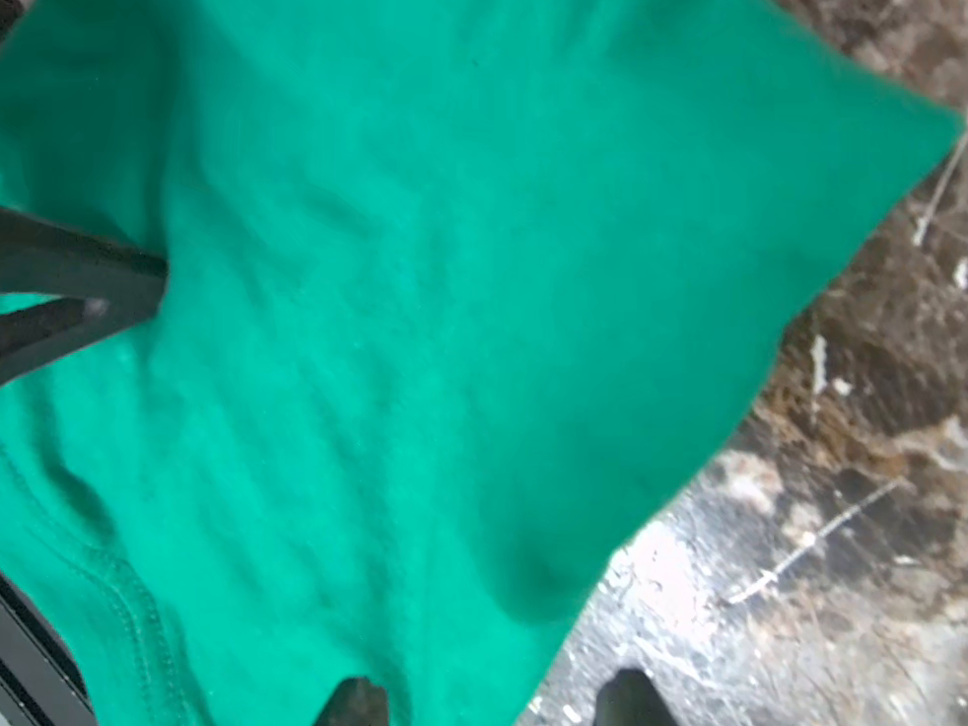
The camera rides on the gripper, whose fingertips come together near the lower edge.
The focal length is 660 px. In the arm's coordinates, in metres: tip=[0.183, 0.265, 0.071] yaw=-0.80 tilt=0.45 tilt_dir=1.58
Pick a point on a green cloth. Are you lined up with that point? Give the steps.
Green cloth: pixel (497, 171)
Where the gripper would land: (559, 575)
Offset right in the image ≈ -0.014 m
Offset up in the image ≈ 0.073 m
Image right, in the arm's axes = (cos(yaw), sin(yaw)) = (cos(-0.80), sin(-0.80)) = (0.697, -0.717)
Image up, in the arm's axes = (-sin(yaw), cos(yaw)) = (0.717, 0.697)
Move = offset right × image right + offset up × image up = -0.014 × (0.697, -0.717) + 0.073 × (0.717, 0.697) = (0.043, 0.061) m
Goal = tip + move = (0.183, 0.265) + (0.043, 0.061) = (0.226, 0.326) m
Distance to move = √(0.043² + 0.061²) = 0.075 m
Lined up (within 0.02 m)? 0.075 ≥ 0.02, so no
